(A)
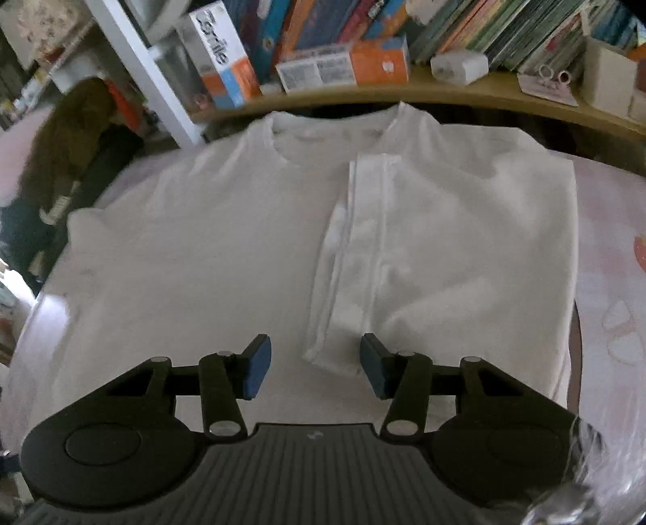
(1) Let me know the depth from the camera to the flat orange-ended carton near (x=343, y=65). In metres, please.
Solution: About 0.266 meters
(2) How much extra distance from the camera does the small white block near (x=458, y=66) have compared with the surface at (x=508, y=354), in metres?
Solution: About 0.085 meters
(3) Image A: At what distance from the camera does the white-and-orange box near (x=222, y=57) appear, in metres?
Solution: About 0.289 meters
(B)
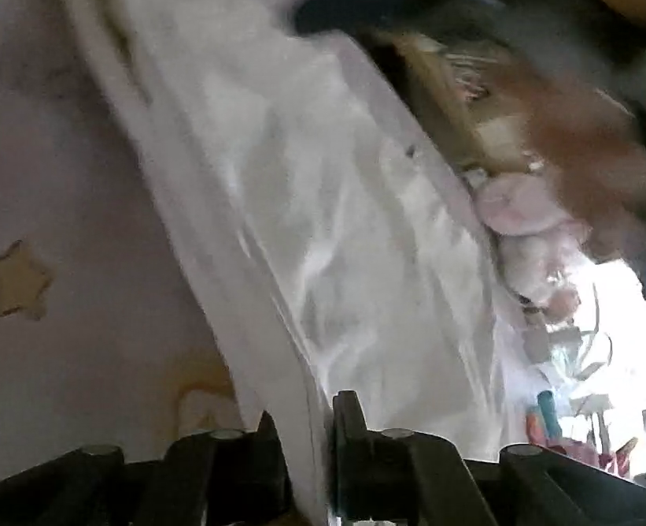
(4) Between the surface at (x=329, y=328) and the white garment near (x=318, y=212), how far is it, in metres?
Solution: About 0.070 meters
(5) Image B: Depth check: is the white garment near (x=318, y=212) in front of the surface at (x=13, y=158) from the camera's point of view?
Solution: No
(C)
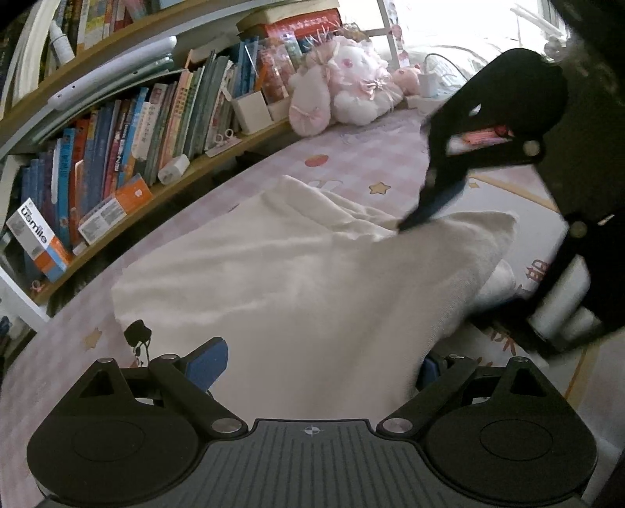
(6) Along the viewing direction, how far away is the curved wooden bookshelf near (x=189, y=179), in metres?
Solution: About 0.456 meters
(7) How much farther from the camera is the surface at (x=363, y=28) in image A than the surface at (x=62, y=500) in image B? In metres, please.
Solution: 0.183 meters
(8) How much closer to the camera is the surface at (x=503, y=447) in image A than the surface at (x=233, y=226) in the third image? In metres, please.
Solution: 0.257 meters
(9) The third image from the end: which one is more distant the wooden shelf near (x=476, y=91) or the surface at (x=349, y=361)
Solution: The wooden shelf near (x=476, y=91)
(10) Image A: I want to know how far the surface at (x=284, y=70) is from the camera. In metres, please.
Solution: About 0.291 meters
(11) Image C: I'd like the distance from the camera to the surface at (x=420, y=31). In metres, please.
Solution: About 0.812 meters
